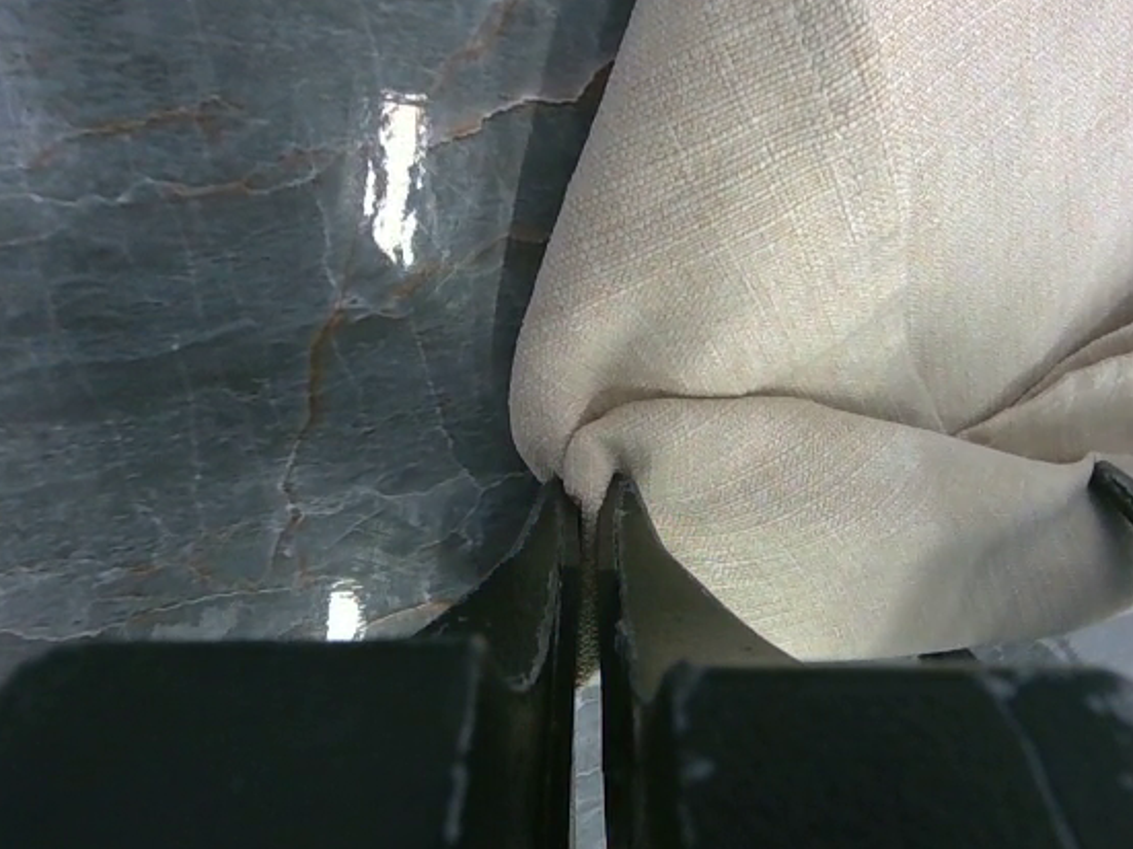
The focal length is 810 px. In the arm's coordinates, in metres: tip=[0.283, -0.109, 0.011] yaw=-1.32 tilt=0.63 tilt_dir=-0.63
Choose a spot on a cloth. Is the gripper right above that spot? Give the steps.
Cloth: pixel (899, 257)
Where the gripper would land: (578, 485)
Error right in the image ≈ 0.073 m
Error up in the image ≈ 0.034 m
Image right, in the arm's axes = (cos(yaw), sin(yaw)) = (cos(-1.32), sin(-1.32)) = (0.248, -0.969)
Image up, in the arm's axes = (-sin(yaw), cos(yaw)) = (0.969, 0.248)
Move = error right * image right + error up * image up = 0.073 * (0.248, -0.969) + 0.034 * (0.969, 0.248) = (0.051, -0.062) m
Goal = tip + move = (0.283, -0.109) + (0.051, -0.062) = (0.334, -0.171) m
Distance to move = sqrt(0.051^2 + (-0.062)^2) = 0.080 m
Lined up (within 0.02 m)? 0.080 >= 0.02, so no
